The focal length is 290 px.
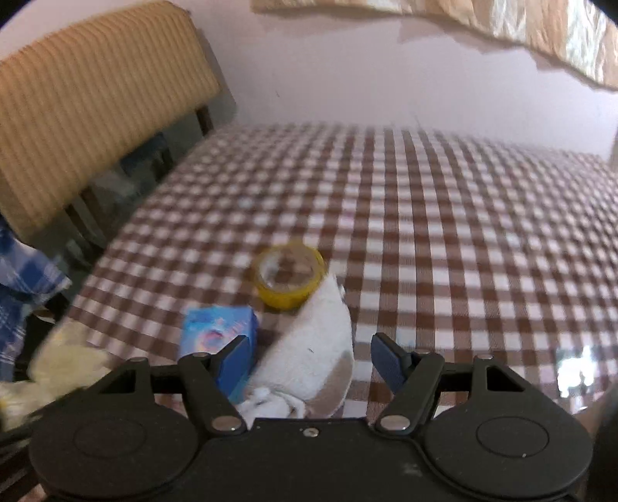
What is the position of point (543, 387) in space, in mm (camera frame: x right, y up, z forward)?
(164, -85, 140)

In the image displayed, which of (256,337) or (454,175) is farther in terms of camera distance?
(454,175)

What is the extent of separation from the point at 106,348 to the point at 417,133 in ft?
1.578

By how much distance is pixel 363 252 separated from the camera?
0.786 ft

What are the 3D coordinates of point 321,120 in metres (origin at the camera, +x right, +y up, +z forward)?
(0.033, 0.521, 0.917)

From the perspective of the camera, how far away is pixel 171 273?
0.243m

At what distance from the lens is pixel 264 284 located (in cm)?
20.7

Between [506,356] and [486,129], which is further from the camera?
[486,129]

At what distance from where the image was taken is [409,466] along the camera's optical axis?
42 mm

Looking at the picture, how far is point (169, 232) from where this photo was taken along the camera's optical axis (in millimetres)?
284

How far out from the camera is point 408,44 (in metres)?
0.628

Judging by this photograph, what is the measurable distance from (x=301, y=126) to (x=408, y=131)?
18.1cm

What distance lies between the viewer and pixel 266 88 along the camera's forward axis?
2.849ft

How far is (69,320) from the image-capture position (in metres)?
0.204

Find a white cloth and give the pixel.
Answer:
(321,348)

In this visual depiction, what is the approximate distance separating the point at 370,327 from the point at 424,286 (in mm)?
57

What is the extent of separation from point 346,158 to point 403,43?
25.36 inches

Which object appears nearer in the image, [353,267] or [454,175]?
[353,267]
